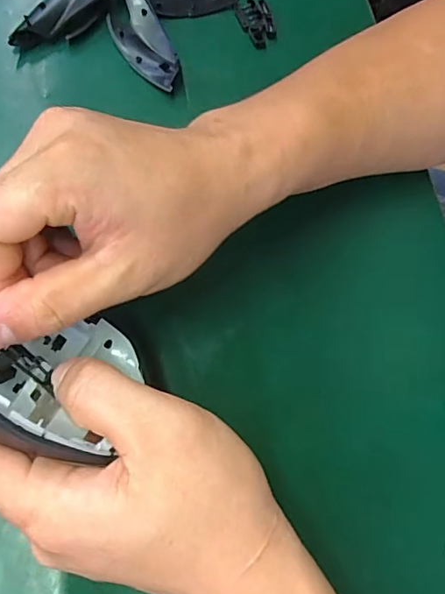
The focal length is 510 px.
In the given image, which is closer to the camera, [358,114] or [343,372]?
[358,114]

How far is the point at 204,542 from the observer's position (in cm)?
19.4

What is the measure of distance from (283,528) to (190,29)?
1.073 ft

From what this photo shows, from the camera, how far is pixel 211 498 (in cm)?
19.5

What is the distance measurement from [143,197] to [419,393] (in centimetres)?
20.5

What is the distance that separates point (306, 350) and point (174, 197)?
0.464ft

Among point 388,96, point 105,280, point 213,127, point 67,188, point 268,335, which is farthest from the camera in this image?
point 268,335

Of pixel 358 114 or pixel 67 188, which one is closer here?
pixel 67 188

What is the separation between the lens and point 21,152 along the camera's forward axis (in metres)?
0.196

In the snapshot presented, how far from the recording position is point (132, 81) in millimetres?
339

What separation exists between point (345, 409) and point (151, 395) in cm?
14.3

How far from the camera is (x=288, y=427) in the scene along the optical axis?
292 mm

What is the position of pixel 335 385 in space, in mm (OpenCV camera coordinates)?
(61, 48, 307)

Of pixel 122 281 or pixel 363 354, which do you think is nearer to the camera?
pixel 122 281

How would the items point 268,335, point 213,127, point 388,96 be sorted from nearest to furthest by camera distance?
point 213,127 < point 388,96 < point 268,335

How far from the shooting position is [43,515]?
0.185 metres

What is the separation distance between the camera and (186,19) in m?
0.364

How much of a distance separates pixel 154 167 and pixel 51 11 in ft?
0.702

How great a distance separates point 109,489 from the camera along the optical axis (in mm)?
189

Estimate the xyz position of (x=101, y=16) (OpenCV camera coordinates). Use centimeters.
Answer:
(-8.7, -20.2, 34.5)

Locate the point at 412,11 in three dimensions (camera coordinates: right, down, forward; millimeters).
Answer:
(114, -175, 320)

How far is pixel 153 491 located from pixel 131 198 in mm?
108

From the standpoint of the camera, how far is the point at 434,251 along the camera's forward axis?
32.9 centimetres
